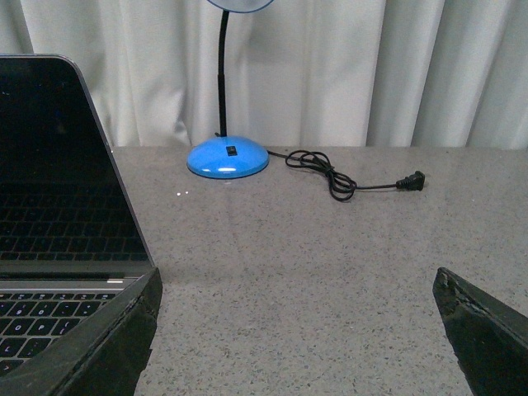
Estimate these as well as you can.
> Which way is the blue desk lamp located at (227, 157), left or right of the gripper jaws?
left
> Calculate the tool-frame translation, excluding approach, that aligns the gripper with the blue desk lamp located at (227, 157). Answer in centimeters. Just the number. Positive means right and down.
(-7.0, 13.6)
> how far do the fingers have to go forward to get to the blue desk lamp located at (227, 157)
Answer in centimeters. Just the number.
42.3
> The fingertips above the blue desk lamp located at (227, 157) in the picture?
no
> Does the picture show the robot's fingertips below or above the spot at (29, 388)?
above
